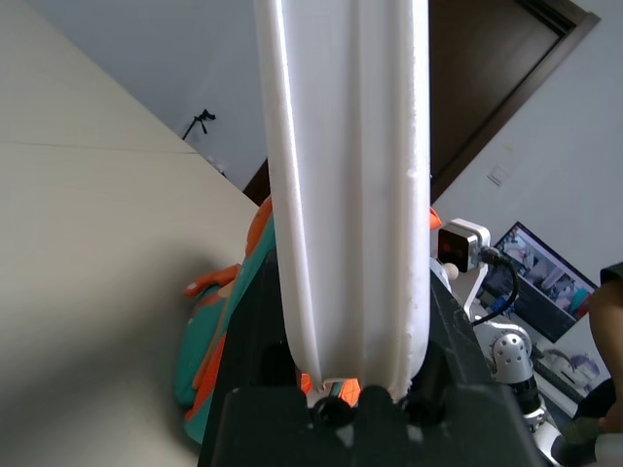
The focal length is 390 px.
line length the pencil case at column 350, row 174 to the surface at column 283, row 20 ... 3.0 cm
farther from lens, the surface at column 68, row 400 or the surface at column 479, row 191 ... The surface at column 479, row 191
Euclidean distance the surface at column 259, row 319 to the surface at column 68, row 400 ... 26.2 cm
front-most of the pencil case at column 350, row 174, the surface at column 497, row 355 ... The pencil case at column 350, row 174
